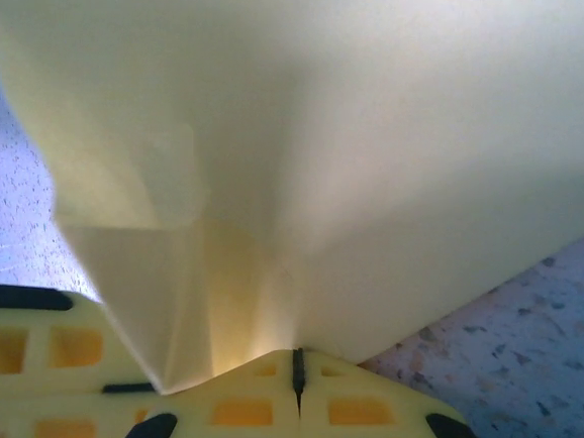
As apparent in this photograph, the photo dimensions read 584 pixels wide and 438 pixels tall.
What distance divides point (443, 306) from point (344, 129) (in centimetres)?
3.6

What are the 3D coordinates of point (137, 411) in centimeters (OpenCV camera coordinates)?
(-3.0, 3.7, 7.6)

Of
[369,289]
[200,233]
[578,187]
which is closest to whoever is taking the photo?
[578,187]

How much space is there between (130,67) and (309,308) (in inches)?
3.01

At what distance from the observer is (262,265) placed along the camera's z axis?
9.3 centimetres

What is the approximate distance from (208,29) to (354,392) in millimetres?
80

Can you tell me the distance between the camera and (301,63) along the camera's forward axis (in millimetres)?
75

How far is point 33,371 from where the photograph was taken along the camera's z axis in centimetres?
7.4

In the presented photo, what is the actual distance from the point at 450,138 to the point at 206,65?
0.185 ft

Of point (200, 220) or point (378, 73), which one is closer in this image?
point (378, 73)

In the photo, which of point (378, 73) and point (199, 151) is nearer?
point (378, 73)

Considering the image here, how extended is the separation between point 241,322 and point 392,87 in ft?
0.208

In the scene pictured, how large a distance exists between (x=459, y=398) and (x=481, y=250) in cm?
2.8

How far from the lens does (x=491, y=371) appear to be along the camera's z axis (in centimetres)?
6.6

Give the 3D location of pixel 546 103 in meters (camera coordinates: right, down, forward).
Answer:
(0.036, -0.016, 0.055)

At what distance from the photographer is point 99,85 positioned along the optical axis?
0.110 m

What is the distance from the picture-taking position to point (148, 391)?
80 millimetres

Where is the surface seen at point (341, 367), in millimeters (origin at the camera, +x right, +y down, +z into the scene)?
(10, 30, 79)

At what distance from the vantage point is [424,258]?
0.226ft

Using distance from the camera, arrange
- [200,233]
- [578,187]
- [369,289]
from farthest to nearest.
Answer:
[200,233]
[369,289]
[578,187]

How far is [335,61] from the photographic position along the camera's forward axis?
7.2cm

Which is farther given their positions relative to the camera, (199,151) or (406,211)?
(199,151)

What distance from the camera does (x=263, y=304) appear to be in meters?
0.094
